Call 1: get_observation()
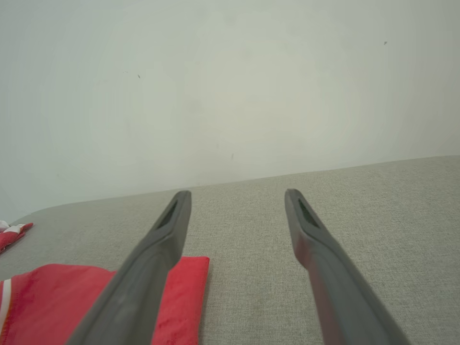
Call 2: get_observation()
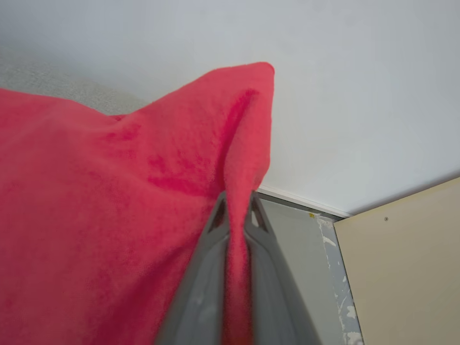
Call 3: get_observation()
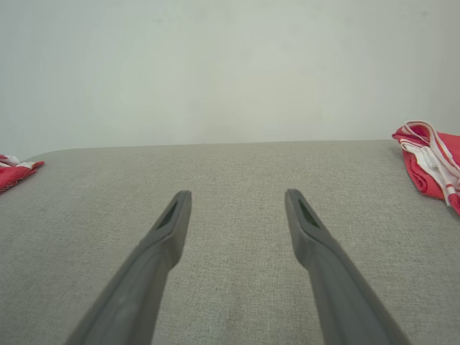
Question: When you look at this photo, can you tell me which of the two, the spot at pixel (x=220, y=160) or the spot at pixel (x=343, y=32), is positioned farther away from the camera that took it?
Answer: That would be the spot at pixel (x=343, y=32).

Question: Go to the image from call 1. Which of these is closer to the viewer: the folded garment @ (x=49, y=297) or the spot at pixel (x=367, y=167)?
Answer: Pretty sure it's the folded garment @ (x=49, y=297).

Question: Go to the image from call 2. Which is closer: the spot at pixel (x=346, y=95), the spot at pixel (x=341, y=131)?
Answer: The spot at pixel (x=346, y=95) is in front.

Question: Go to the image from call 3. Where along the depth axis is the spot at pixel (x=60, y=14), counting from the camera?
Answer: About 63.4 cm.

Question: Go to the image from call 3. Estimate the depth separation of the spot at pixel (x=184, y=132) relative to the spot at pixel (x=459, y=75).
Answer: The spot at pixel (x=184, y=132) sits 22.8 cm further back.

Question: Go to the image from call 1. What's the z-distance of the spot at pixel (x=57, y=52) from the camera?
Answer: I'd estimate 63.7 cm.

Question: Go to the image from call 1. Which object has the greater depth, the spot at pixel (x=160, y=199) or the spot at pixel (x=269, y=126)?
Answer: That's the spot at pixel (x=269, y=126).

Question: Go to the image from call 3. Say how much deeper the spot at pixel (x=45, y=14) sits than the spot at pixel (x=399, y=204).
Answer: Around 40.0 cm, I think.

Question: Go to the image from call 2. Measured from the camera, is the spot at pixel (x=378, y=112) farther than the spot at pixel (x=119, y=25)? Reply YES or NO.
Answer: YES

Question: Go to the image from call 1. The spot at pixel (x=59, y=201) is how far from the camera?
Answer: It's 82.6 cm away.

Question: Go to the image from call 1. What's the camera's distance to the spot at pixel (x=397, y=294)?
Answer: 18.1 cm, roughly.

